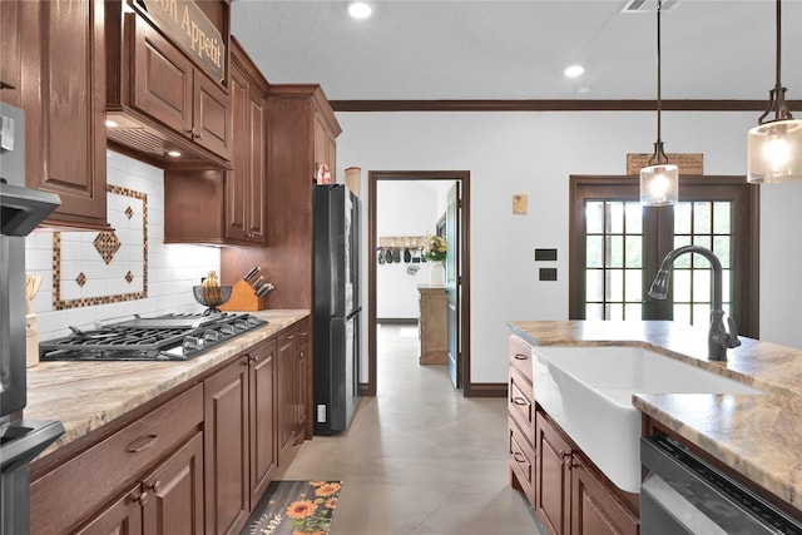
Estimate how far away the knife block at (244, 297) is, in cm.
310.4
